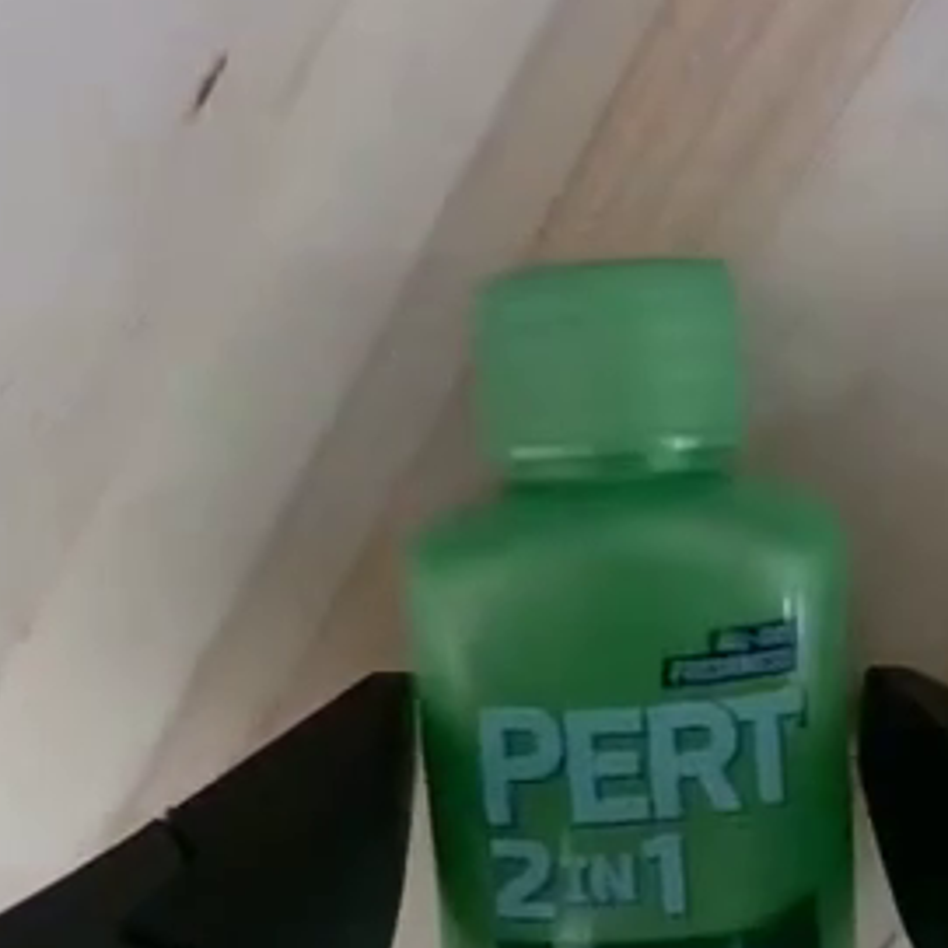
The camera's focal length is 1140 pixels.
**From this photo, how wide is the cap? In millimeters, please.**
21 millimetres

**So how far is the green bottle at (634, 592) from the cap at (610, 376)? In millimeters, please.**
17 millimetres

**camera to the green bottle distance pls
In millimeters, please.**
87 millimetres

